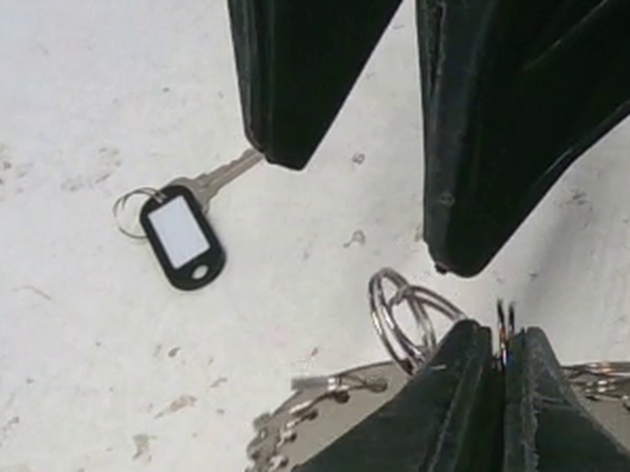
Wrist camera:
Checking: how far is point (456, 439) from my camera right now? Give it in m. 0.094
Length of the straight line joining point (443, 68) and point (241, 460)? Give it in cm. 18.2
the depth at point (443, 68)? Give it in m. 0.138
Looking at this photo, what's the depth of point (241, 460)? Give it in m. 0.289
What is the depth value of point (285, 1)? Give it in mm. 168
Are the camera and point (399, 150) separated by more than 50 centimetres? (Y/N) N
